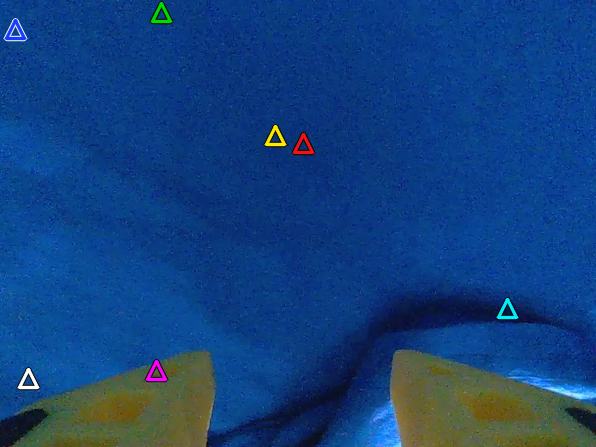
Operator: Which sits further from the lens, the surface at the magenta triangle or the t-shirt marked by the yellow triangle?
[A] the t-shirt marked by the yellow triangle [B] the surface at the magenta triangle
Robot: A
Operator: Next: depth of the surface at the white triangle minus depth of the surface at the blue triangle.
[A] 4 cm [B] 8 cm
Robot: A
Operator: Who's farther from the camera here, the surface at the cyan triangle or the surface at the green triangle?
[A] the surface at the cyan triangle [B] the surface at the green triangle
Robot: A
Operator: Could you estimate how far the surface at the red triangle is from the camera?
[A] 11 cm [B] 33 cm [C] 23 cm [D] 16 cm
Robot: A
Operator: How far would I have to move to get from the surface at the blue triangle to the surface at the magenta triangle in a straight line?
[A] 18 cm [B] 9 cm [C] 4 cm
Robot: B
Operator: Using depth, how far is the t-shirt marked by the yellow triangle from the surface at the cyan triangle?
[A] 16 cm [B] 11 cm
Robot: B
